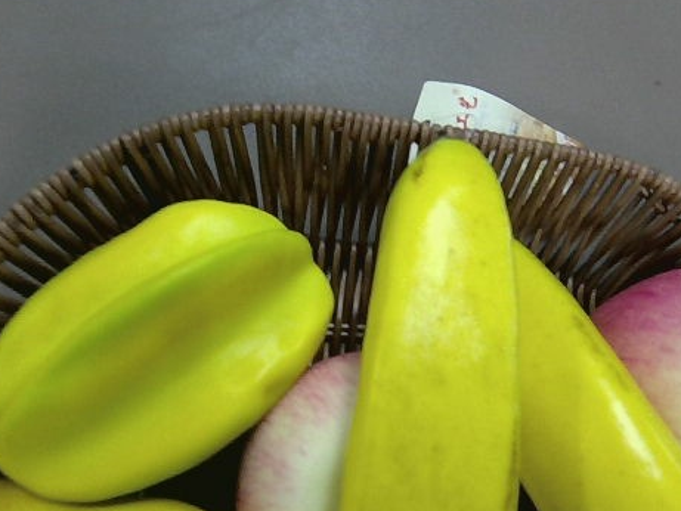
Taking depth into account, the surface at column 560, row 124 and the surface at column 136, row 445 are 210 millimetres apart.
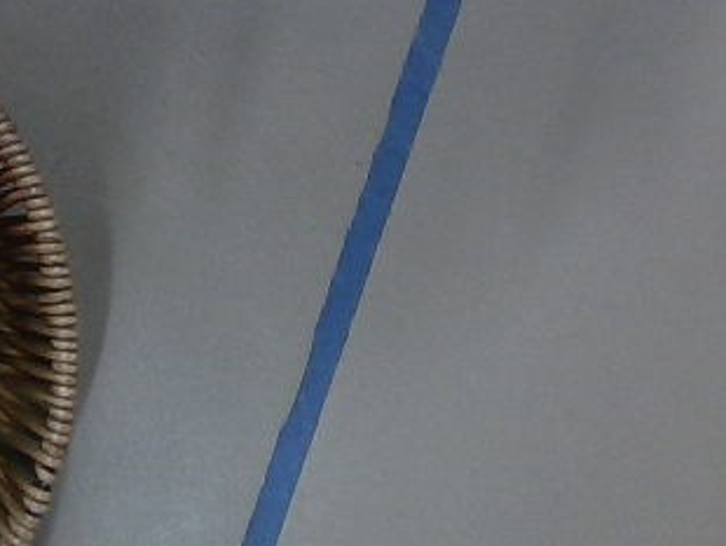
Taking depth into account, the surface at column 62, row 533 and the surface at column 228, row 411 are 64 millimetres apart.
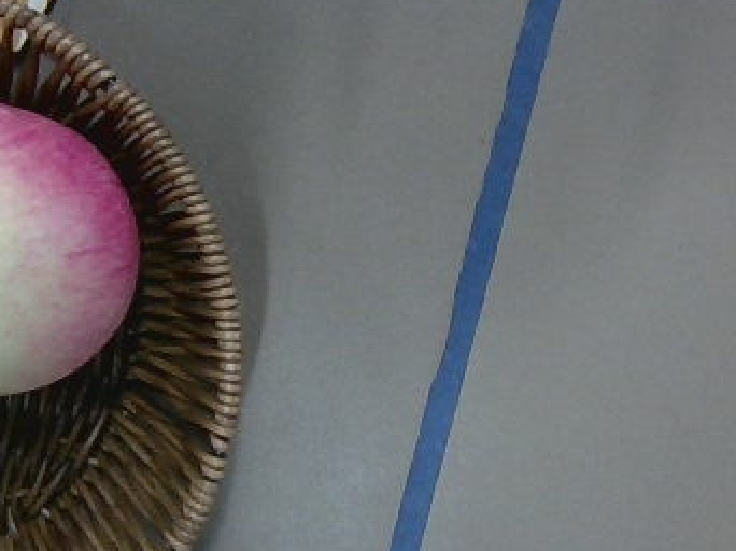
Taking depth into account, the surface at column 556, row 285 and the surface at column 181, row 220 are 125 millimetres apart.
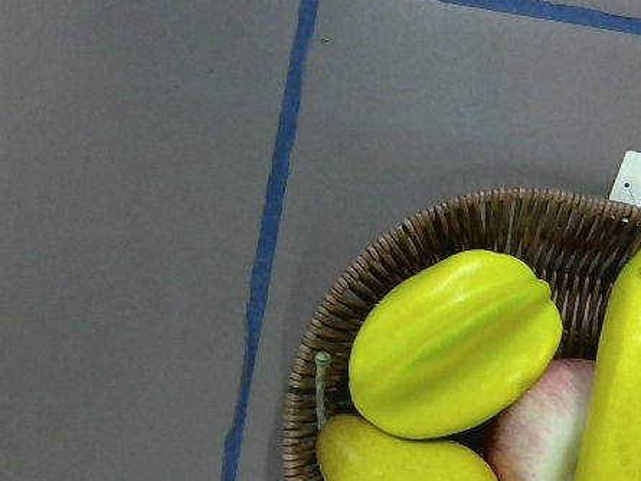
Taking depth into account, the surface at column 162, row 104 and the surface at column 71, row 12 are 70 millimetres apart.
